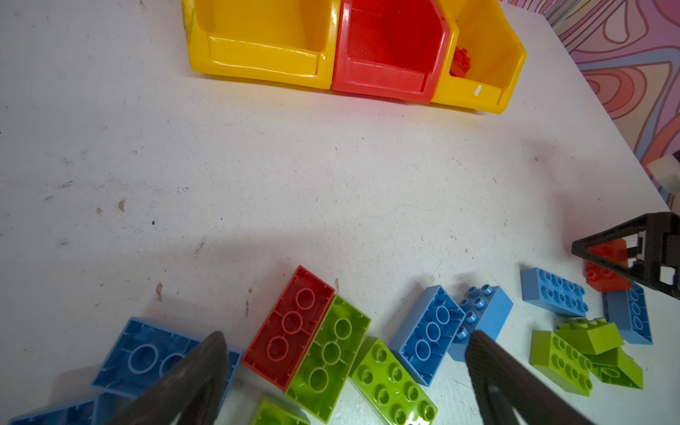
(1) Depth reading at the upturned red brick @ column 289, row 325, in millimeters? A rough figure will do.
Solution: 174 mm
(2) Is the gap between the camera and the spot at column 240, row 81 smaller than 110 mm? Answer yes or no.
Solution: no
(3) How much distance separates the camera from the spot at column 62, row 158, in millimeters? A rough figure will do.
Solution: 177 mm
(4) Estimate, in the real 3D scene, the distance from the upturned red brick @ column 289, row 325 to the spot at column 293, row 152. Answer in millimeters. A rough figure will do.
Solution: 141 mm
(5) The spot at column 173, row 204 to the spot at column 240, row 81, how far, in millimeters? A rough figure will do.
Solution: 130 mm
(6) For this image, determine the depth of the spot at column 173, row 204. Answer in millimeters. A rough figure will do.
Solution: 189 mm
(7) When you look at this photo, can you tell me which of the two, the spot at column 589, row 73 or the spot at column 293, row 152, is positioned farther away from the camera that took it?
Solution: the spot at column 589, row 73
